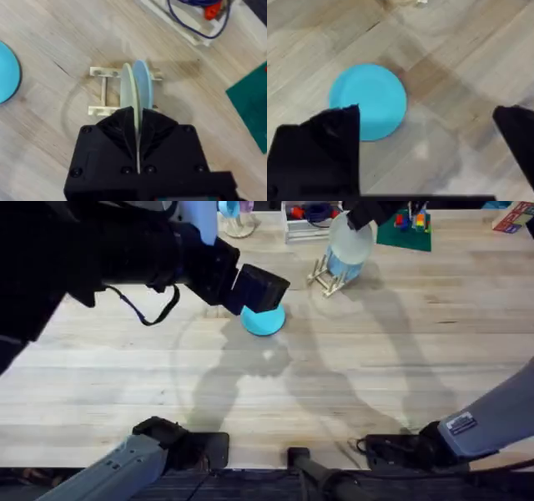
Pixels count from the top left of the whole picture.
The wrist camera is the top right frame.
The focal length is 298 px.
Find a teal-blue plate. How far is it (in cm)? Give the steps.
Position in the image: (368, 101)
Endpoints: (341, 71), (397, 127)
Apparent size = √((397 - 341)² + (127 - 71)²) = 79 px
Real size ≈ 11.7 cm
Depth = focal length × real size / apparent size = 298 × 11.7 / 79 = 44.1 cm
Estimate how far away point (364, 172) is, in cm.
42.8
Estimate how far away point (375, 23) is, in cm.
47.7
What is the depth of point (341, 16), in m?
0.48
